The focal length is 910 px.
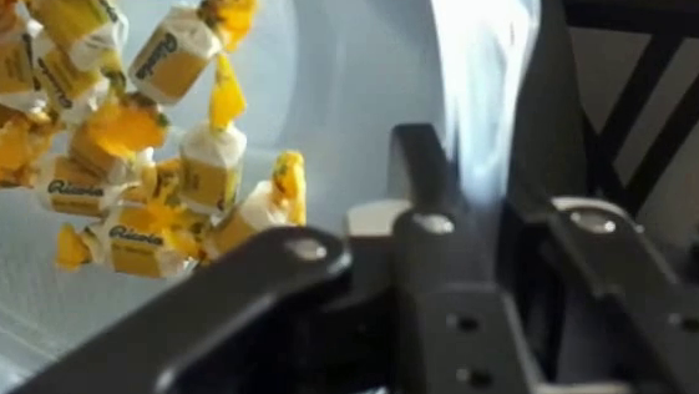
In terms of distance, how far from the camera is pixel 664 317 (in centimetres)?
10.3

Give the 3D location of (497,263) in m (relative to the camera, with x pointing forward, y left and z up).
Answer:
(0.144, -0.023, -0.010)

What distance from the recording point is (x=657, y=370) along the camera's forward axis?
0.311 feet

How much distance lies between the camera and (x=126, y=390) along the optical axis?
9.5cm

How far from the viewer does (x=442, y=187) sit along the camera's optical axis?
0.14 metres

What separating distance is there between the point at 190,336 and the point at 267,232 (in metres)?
0.03

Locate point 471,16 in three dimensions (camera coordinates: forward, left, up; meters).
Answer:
(0.149, -0.020, 0.030)

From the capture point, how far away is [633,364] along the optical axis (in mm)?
99

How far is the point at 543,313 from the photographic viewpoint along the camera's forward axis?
0.431ft

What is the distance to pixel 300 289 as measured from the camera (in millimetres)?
114

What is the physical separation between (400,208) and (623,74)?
0.61 m

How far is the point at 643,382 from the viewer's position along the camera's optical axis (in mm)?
96

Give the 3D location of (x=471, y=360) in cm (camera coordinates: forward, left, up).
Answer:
(9.5, -1.2, -1.6)

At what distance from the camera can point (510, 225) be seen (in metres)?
0.14
